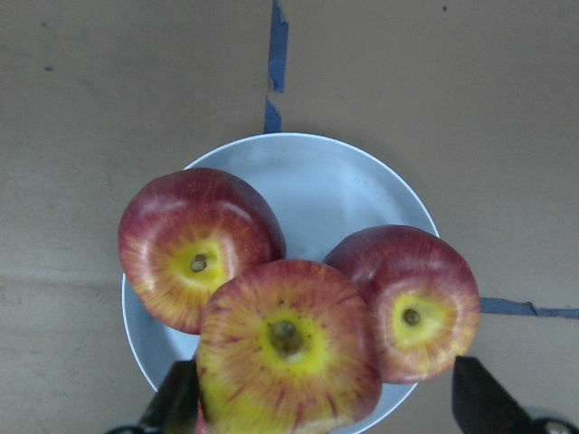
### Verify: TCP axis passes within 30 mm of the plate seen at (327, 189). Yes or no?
No

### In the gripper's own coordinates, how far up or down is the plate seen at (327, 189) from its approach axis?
66 mm up

